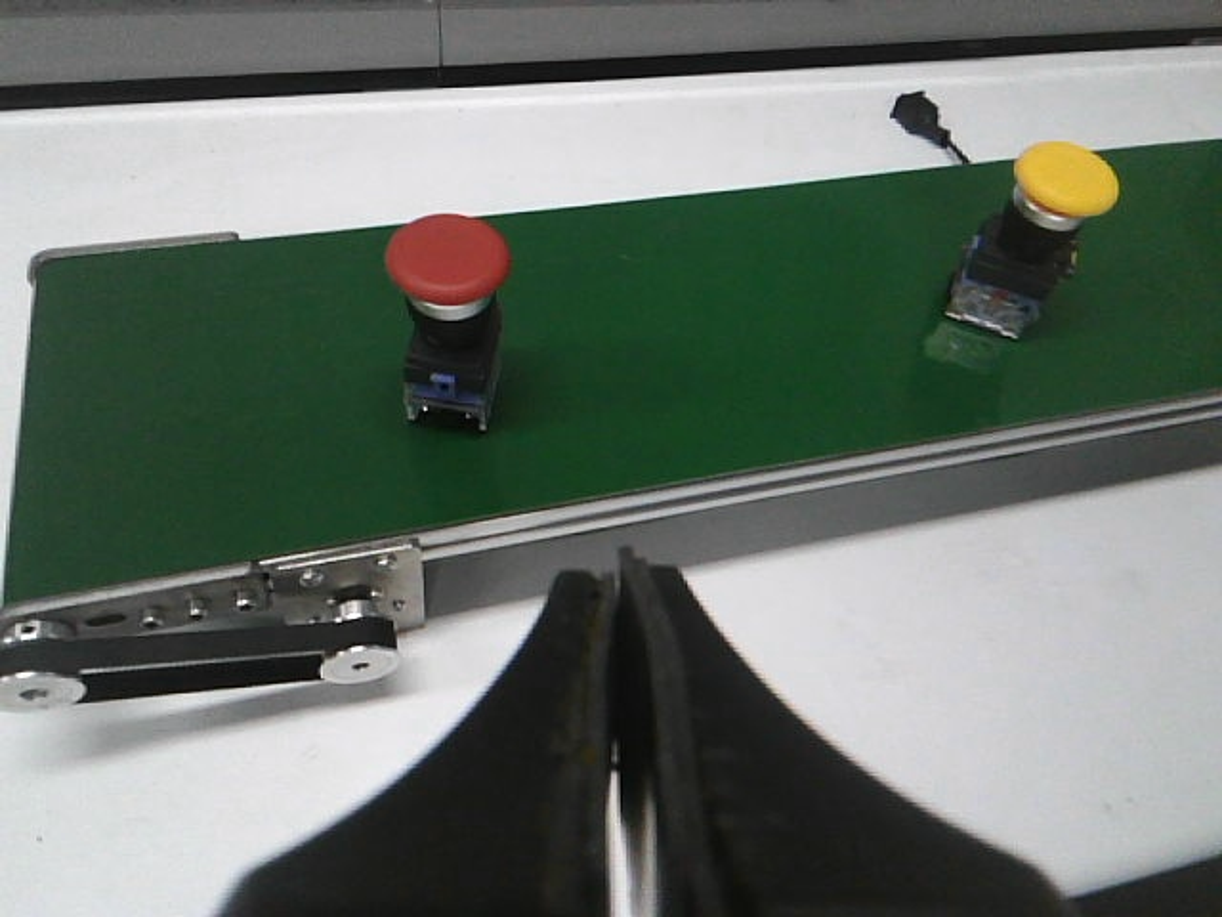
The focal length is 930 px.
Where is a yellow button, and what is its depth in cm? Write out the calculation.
Pixel: (1062, 176)
Opposite edges: (1021, 156), (1115, 203)
Apparent span = √((1115 − 1021)² + (203 − 156)²) = 105 px
Physical span ≈ 3.8 cm
Distance from the camera = focal length × physical span ÷ apparent span = 930 × 3.8 ÷ 105 = 33.7 cm
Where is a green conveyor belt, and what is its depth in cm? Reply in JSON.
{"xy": [214, 415], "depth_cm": 34.2}
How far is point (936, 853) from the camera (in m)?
0.061
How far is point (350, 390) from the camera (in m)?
0.354
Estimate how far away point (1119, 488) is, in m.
0.449
